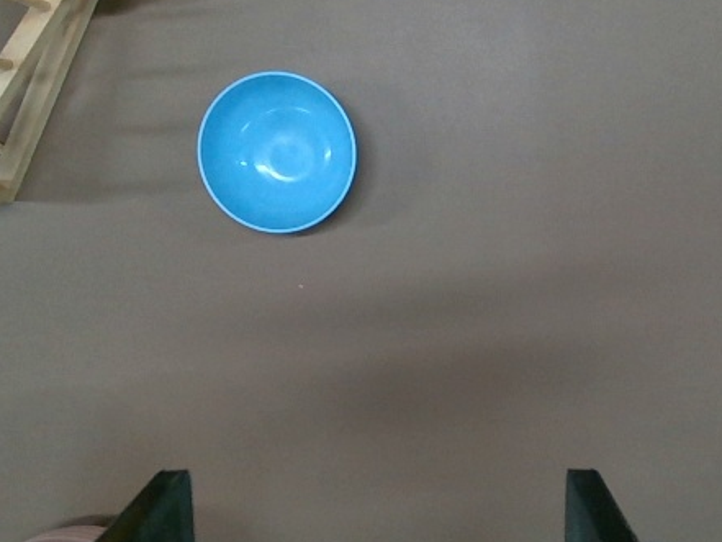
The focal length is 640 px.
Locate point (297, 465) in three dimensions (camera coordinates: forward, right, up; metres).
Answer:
(0.641, -0.061, -0.192)

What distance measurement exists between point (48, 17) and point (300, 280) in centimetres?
30.6

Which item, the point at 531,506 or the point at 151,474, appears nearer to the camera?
the point at 531,506

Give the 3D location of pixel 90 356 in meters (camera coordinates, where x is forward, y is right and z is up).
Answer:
(0.646, -0.261, -0.082)

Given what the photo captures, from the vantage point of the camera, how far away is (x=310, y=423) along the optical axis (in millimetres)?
632

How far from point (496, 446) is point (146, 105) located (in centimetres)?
46.0

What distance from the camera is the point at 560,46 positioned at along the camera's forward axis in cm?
54.0

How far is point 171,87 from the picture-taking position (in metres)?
0.588

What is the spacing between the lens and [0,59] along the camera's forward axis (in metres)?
0.525

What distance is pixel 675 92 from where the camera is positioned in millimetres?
535

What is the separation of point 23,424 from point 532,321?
513 mm

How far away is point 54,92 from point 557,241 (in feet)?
1.571

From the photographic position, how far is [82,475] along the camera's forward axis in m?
0.670

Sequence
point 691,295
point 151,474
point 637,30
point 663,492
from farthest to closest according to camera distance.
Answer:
point 151,474
point 663,492
point 691,295
point 637,30

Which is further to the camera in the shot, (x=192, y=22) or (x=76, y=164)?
(x=76, y=164)

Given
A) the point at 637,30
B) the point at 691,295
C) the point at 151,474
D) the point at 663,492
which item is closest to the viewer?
the point at 637,30

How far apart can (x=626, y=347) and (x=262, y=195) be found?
366 mm

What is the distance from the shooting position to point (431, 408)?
24.20 inches

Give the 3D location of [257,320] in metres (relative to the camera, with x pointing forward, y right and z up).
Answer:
(0.619, -0.097, -0.046)

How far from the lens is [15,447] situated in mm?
673

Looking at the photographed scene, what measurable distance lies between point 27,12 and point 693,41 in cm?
60.2

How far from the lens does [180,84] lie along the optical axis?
587 mm

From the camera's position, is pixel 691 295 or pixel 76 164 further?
pixel 76 164
